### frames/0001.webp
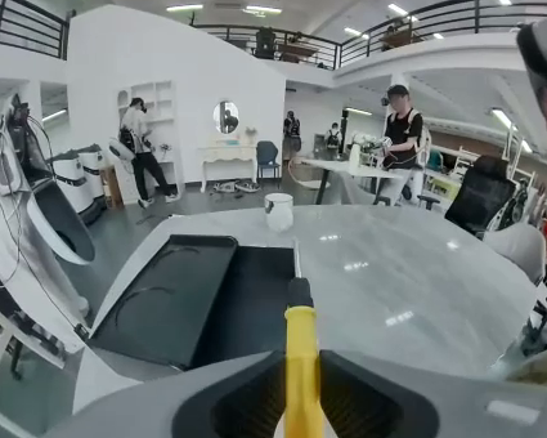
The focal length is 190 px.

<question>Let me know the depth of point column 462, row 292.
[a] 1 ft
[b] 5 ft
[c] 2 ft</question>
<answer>[a]</answer>
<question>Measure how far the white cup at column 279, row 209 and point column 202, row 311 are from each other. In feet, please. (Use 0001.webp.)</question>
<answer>1 ft.</answer>
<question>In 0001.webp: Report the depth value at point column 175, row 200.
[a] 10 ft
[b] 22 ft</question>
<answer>[a]</answer>
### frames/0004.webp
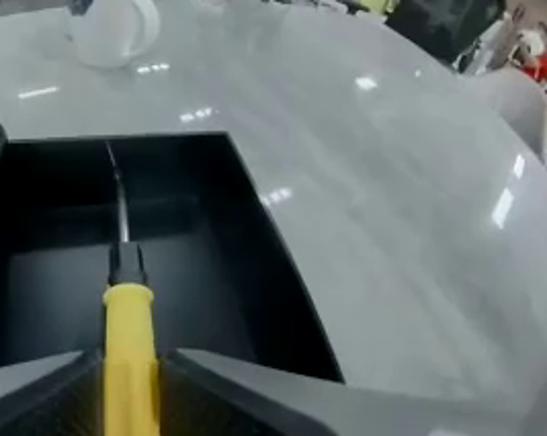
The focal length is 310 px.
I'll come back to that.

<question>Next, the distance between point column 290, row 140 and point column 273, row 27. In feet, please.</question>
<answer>1 ft.</answer>
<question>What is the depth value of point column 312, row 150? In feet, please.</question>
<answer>1 ft.</answer>
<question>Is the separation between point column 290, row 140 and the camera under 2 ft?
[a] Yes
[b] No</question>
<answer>[a]</answer>
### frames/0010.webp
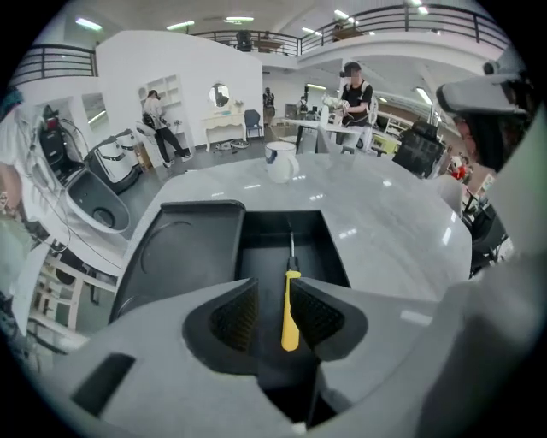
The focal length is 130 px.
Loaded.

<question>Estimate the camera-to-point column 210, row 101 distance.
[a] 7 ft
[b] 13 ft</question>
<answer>[a]</answer>
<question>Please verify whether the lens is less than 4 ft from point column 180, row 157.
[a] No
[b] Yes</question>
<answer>[a]</answer>
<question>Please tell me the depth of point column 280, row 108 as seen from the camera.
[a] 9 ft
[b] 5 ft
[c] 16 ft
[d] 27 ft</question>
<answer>[c]</answer>
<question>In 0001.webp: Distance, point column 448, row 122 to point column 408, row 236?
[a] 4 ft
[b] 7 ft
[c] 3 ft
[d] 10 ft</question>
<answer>[d]</answer>
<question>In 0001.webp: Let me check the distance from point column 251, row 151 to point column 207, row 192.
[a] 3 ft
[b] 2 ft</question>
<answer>[a]</answer>
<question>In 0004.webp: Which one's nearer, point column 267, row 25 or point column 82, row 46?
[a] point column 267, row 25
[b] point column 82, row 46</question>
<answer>[b]</answer>
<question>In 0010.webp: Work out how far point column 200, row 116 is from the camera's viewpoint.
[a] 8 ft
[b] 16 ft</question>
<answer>[a]</answer>
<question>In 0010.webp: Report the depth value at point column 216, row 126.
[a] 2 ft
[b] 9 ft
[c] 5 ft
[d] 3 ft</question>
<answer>[b]</answer>
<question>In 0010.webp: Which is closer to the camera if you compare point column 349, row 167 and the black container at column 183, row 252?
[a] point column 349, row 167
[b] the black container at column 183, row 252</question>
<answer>[b]</answer>
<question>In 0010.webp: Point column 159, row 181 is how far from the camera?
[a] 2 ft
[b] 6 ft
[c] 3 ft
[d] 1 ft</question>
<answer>[b]</answer>
